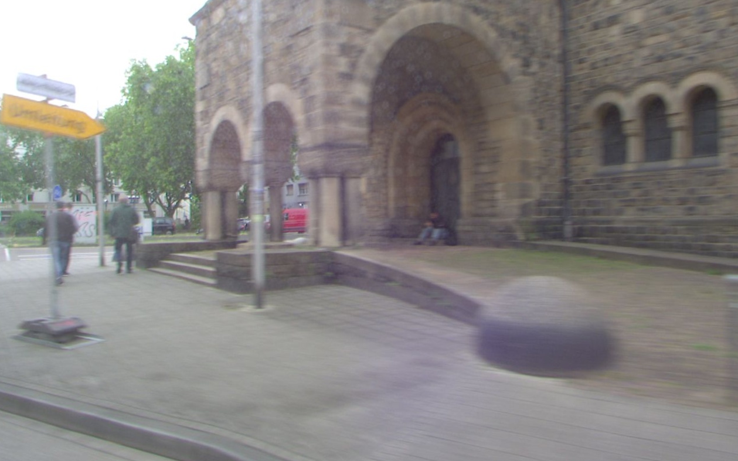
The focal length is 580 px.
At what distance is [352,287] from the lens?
994 cm

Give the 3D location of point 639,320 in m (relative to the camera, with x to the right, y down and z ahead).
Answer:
(3.09, 0.99, 6.72)

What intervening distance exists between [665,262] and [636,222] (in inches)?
102

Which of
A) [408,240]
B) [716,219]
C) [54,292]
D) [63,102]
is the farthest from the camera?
[408,240]

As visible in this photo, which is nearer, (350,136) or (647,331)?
(647,331)

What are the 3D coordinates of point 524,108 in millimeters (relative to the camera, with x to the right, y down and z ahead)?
(3665, -2766, 13678)

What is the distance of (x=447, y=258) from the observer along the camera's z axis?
1147 cm

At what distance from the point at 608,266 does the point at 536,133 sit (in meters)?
4.22

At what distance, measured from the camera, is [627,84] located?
13.3 metres

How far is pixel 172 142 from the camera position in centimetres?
5995

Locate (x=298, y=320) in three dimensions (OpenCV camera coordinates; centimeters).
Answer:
(-91, 111, 734)

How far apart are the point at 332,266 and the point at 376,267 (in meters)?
1.39

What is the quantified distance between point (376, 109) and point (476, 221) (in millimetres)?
5215

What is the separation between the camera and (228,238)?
52.1 ft

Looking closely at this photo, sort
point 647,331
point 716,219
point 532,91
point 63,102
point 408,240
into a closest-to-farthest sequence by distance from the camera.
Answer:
point 647,331 < point 63,102 < point 716,219 < point 532,91 < point 408,240

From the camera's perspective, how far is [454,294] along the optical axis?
723cm

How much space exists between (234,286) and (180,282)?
228 centimetres

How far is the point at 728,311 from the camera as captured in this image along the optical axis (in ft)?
23.5

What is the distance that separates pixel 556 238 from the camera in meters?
14.3

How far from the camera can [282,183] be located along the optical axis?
1363 cm

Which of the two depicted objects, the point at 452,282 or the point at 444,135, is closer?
the point at 452,282

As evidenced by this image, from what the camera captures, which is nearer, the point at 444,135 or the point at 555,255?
the point at 555,255

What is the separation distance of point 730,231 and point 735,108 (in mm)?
2322
